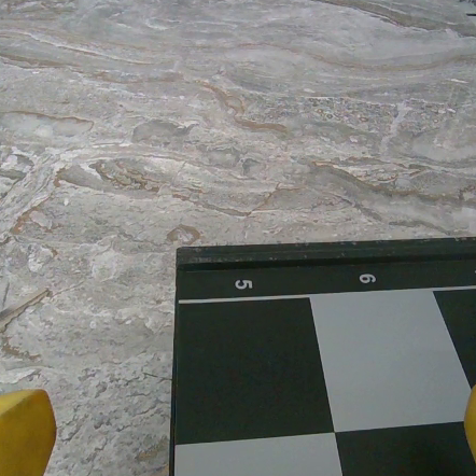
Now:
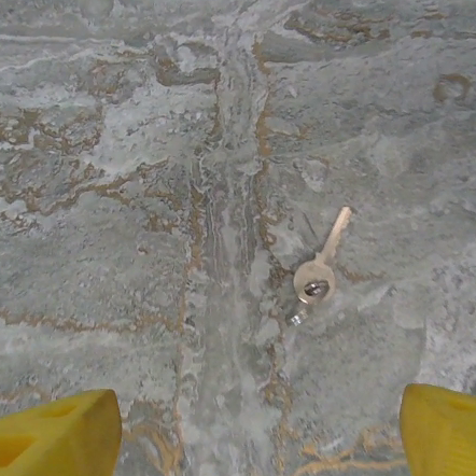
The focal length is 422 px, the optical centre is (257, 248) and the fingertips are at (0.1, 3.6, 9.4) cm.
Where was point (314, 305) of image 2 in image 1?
out of view
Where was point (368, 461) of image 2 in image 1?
out of view
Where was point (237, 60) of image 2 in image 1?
[43, 173]
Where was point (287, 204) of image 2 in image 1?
[1, 272]
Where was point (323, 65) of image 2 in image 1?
[99, 193]
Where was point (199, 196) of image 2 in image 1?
out of view
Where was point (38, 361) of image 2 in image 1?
out of view
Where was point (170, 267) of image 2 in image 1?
out of view
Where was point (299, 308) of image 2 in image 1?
out of view
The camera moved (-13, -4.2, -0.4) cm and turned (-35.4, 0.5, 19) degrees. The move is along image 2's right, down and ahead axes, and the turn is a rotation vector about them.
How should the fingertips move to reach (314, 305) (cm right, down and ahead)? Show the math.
In image 1: out of view, so can't triangulate
Depth by eye ≈ 16.2 cm
Right of the camera = (x - centre x) · depth / focal length = (314 - 257) · 16.2 / 422 = 2.2 cm
Down from the camera = (y - centre y) · depth / focal length = (305 - 248) · 16.2 / 422 = 2.2 cm
Offset = (right, down, depth) - fingertips = (2.2, 2.2, 16.2) - (0.1, 3.6, 9.4) = (2.1, -1.4, 6.8) cm
Would the fingertips close on that exact spot? no
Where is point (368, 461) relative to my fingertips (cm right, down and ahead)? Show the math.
In image 1: out of view, so can't triangulate
Depth by eye ≈ 15.9 cm
Right of the camera = (x - centre x) · depth / focal length = (368 - 257) · 15.9 / 422 = 4.2 cm
Down from the camera = (y - centre y) · depth / focal length = (461 - 248) · 15.9 / 422 = 8.0 cm
Offset = (right, down, depth) - fingertips = (4.2, 8.0, 15.9) - (0.1, 3.6, 9.4) = (4.1, 4.4, 6.5) cm
Would the fingertips close on that exact spot? no
